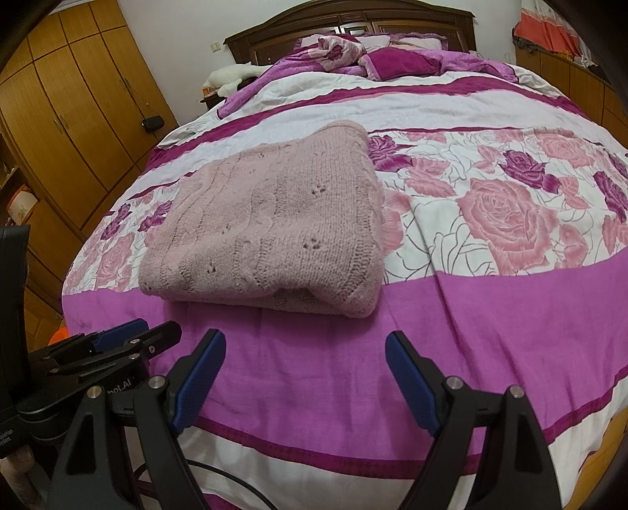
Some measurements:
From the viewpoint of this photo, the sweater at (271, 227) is 15.7 centimeters away.
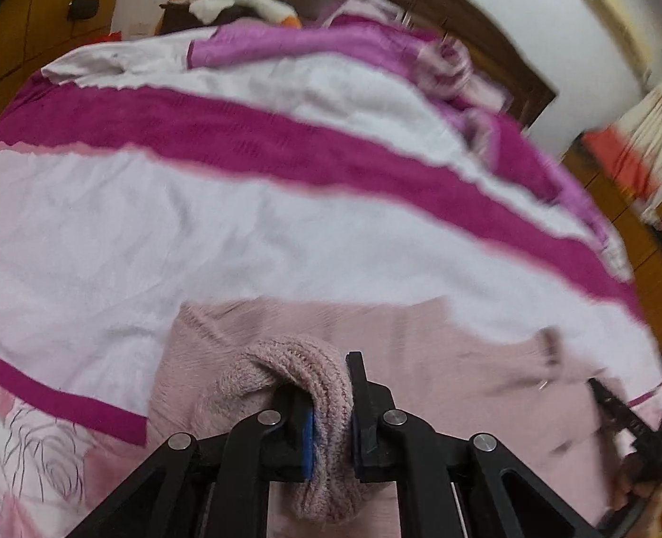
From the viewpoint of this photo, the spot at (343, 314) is 16.5 centimeters away.
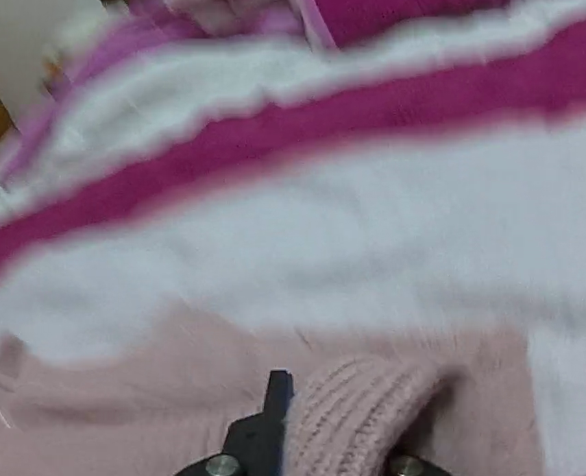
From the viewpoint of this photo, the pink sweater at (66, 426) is 17.3 centimeters away.
